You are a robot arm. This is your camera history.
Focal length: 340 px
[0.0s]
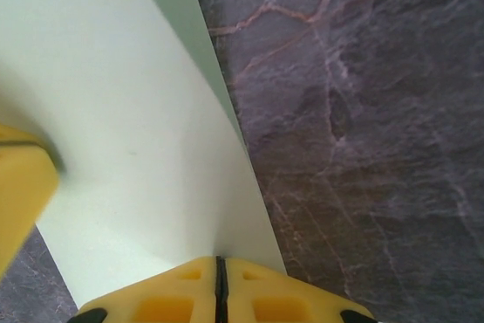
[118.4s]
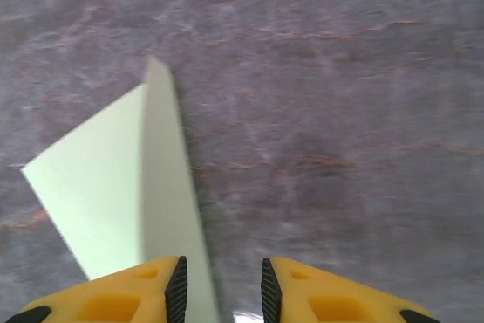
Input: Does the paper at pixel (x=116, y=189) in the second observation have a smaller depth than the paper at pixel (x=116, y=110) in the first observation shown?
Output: Nope
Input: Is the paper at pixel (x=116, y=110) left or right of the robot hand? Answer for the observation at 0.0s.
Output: Left
